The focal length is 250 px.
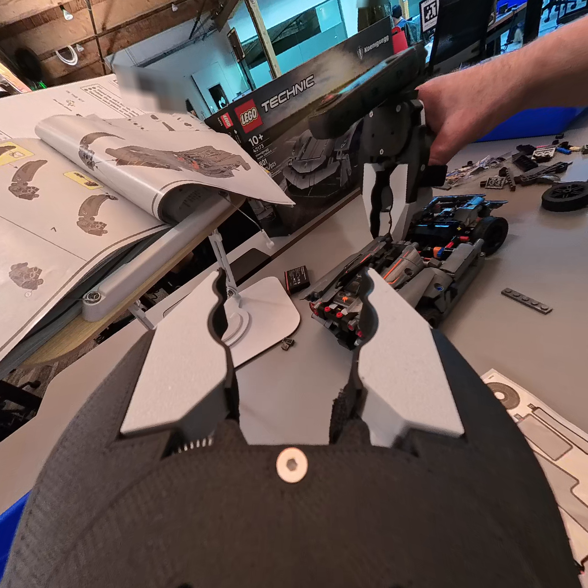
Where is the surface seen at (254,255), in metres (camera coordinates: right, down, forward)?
(-0.093, -0.090, 0.572)

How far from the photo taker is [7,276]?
7.69 inches

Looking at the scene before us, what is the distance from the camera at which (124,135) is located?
0.301 meters

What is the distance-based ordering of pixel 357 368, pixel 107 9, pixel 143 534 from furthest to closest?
1. pixel 107 9
2. pixel 357 368
3. pixel 143 534

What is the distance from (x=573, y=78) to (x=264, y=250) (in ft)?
1.576

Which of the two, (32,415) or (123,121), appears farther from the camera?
(32,415)

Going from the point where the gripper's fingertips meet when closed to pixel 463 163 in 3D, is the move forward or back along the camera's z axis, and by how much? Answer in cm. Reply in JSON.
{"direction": "forward", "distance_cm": 33.3}

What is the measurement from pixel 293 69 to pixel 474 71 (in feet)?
1.054

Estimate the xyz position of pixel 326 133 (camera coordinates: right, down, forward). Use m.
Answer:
(0.031, -0.150, 0.231)

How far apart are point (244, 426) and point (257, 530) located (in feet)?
0.833

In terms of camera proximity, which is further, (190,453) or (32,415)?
(32,415)

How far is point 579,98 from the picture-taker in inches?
9.30

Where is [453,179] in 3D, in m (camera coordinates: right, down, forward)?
(0.285, -0.204, 0.440)

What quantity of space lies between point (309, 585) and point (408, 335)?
68 millimetres

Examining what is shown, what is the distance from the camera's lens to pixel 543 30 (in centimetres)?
342.7

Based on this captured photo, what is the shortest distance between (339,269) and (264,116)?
0.349 meters

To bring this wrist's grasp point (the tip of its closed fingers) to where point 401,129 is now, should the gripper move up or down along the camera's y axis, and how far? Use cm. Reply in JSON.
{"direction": "up", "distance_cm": 15.1}

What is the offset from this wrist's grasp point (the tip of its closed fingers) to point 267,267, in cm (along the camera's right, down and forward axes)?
(-5.3, -3.8, 34.8)

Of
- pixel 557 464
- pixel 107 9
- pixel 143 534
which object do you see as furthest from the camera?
pixel 107 9

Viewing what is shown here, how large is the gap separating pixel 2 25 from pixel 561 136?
6335mm

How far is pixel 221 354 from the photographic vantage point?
0.078m

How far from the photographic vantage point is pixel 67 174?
0.855 feet

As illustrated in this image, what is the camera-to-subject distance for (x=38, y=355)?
200 millimetres

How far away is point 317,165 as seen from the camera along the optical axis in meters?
0.532

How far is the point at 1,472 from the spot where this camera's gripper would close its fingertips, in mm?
585

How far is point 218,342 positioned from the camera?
8.6cm

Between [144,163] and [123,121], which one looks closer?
[144,163]
